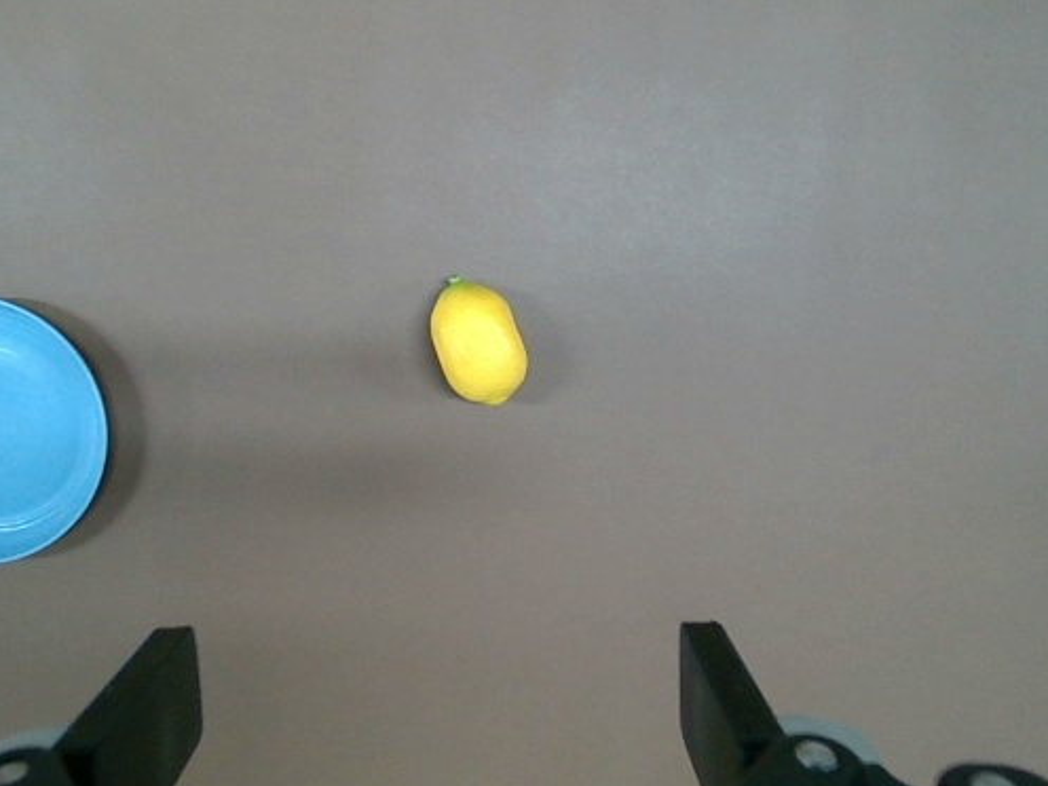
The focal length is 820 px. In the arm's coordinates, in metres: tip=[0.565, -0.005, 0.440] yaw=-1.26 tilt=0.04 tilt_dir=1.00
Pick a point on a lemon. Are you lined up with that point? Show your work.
Lemon: at (478, 343)
Spot straight below the gripper: (487, 376)
Error right in the picture ≈ -0.006 m
Error up in the picture ≈ 0.022 m
Picture right, in the arm's axes = (cos(yaw), sin(yaw)) = (cos(-1.26), sin(-1.26)) = (0.306, -0.952)
Picture up, in the arm's axes = (-sin(yaw), cos(yaw)) = (0.952, 0.306)
Move = error right × picture right + error up × picture up = -0.006 × (0.306, -0.952) + 0.022 × (0.952, 0.306) = (0.019, 0.012) m
New position = tip + move = (0.565, -0.005) + (0.019, 0.012) = (0.584, 0.007) m
Length of the move = √(0.019² + 0.012²) = 0.022 m
Lined up (within 0.02 m)? 0.022 ≥ 0.02, so no
